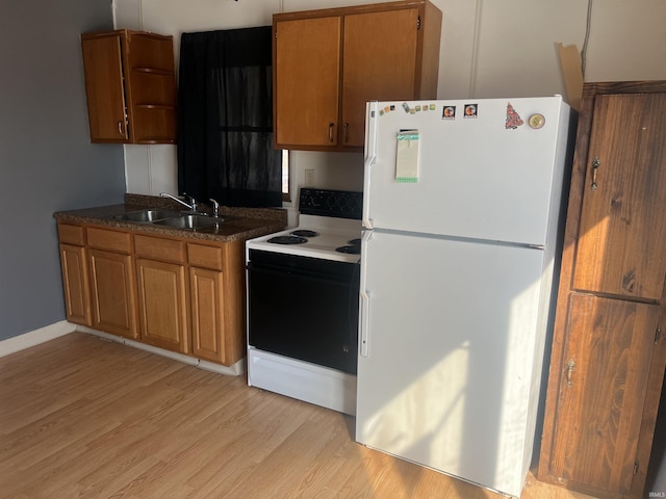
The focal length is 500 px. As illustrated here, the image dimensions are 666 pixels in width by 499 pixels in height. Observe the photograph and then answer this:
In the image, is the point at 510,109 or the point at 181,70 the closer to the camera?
the point at 510,109

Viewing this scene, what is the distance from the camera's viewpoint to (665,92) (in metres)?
1.74

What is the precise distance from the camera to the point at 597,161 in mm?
1876

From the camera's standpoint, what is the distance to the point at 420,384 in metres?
2.17

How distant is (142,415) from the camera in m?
2.64

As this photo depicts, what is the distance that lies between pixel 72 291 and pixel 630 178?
346 centimetres

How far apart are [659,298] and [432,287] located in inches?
32.8

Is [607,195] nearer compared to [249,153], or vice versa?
[607,195]

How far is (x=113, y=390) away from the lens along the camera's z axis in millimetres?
2887

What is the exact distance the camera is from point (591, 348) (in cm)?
199

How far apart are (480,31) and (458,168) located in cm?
104

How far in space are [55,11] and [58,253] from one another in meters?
1.62

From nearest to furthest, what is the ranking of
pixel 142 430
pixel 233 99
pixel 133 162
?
pixel 142 430 → pixel 233 99 → pixel 133 162

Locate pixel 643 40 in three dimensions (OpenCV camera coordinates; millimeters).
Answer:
(1376, -929, 2217)

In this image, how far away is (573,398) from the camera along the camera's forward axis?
206 centimetres

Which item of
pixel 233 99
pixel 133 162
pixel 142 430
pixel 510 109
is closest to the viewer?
pixel 510 109

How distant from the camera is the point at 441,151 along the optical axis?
6.34 ft

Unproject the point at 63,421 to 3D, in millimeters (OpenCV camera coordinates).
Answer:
(-1382, 885, 2570)

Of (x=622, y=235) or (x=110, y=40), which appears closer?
(x=622, y=235)

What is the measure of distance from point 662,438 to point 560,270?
83cm

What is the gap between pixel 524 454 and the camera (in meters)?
2.06

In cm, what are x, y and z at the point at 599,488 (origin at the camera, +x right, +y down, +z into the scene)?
(111, 100, 209)

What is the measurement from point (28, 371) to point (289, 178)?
2012 millimetres
